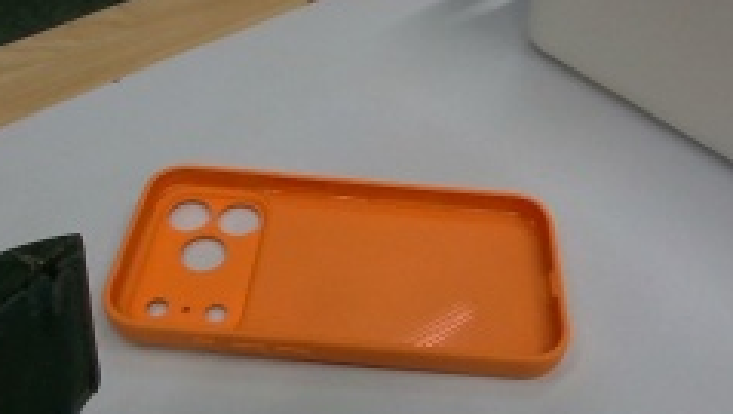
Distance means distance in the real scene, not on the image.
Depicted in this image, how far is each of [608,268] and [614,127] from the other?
0.08 metres

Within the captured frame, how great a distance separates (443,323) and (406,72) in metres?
0.14

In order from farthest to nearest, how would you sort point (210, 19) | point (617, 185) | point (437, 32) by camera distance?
point (210, 19), point (437, 32), point (617, 185)

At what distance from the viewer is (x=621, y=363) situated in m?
0.22

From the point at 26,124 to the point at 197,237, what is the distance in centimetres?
10.6

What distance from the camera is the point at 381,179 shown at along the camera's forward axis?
270mm

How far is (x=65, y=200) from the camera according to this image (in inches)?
10.07

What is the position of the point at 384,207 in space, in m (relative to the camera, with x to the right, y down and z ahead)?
(0.007, 0.000, 0.256)

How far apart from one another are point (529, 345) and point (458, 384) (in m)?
0.03

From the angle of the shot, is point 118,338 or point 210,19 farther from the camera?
point 210,19

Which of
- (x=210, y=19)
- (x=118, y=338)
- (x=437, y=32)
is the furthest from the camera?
(x=210, y=19)

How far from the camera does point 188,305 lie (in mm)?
223

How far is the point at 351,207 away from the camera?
0.839ft

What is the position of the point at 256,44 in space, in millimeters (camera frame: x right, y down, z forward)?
(-55, -80, 332)

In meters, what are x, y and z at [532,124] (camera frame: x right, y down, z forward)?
(0.073, -0.036, 0.298)

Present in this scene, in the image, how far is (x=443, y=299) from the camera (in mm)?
229

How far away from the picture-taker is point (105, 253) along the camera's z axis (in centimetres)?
23.9

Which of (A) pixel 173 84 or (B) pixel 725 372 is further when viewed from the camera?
(A) pixel 173 84

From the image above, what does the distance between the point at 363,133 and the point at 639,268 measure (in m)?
0.12

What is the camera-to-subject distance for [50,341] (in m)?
0.08

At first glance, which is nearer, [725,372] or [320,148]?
[725,372]

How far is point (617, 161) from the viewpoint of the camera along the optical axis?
0.28m

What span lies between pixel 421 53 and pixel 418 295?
0.15 m
